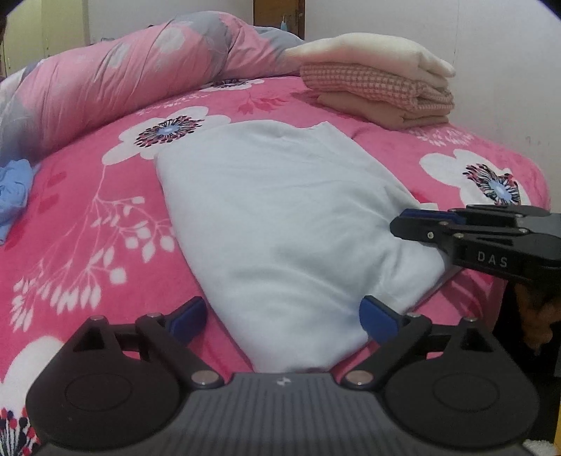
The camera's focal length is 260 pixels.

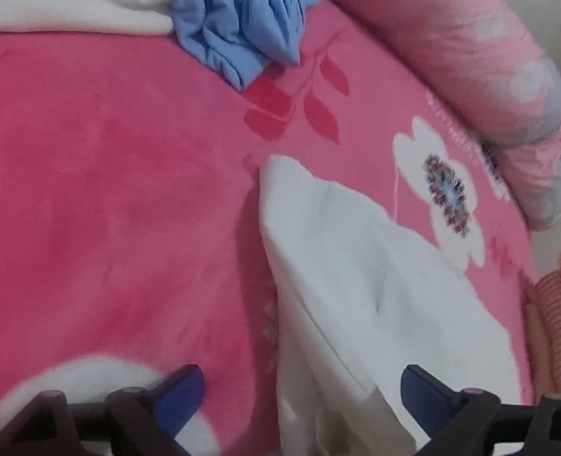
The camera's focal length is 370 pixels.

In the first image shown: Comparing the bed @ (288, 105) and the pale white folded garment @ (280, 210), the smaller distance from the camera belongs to the pale white folded garment.
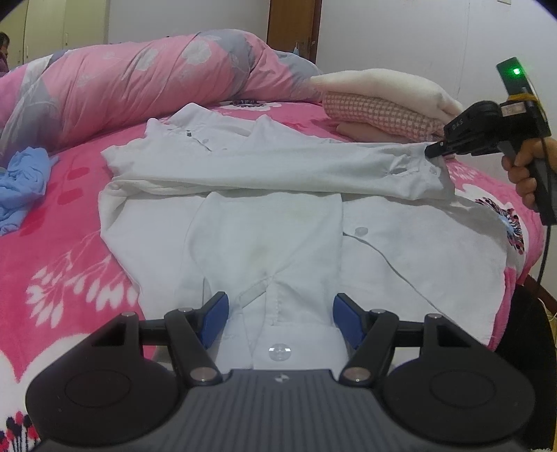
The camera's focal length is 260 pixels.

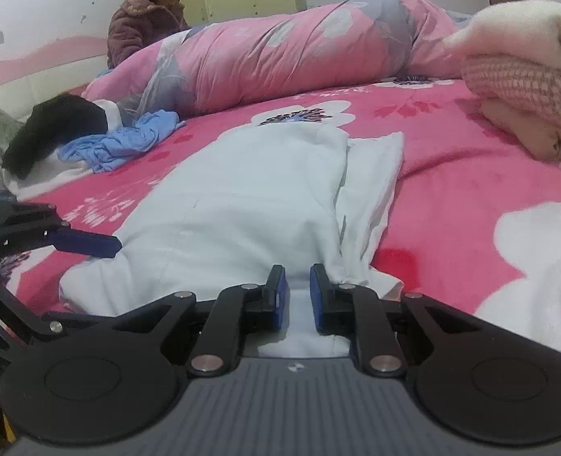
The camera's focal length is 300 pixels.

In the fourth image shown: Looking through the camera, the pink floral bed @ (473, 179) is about 0.228 m away.
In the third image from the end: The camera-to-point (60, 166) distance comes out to 0.138 m.
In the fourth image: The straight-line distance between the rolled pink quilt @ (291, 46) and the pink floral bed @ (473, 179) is 0.600 m.
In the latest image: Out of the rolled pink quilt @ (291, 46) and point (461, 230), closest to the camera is point (461, 230).
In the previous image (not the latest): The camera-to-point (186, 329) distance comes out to 0.081 m.
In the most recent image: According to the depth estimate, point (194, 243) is 0.167 m from the camera.
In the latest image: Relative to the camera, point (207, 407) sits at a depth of 0.047 m.
